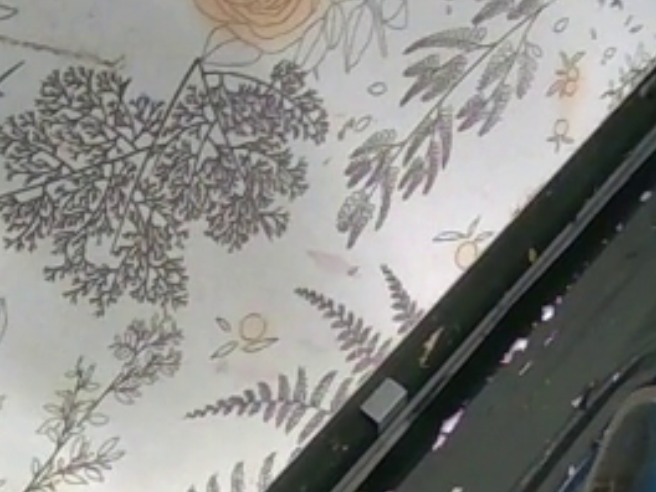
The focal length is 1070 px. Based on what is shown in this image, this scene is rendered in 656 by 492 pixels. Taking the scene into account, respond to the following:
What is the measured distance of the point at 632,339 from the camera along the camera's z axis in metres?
0.367

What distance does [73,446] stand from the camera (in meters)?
0.263

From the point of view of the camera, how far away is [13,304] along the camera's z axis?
0.251 metres

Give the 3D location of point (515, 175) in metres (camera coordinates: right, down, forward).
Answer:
(0.058, -0.021, 0.328)

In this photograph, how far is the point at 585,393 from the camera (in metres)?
0.359

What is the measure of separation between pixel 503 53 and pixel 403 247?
65 mm

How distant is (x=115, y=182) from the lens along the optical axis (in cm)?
26.0

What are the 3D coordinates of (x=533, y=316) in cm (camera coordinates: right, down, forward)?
(6.7, 2.3, 34.0)

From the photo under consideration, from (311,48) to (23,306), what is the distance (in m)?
0.096

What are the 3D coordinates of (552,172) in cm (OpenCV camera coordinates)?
(7.2, -2.3, 33.7)

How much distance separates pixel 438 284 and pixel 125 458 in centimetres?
10.4

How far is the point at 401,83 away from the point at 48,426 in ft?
0.421

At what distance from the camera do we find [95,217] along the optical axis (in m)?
0.259

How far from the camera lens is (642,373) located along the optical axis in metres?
0.373

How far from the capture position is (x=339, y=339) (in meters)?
0.301

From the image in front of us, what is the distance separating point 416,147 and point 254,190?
52mm

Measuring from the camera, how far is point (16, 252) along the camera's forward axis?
0.250 metres

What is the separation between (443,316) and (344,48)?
85 millimetres
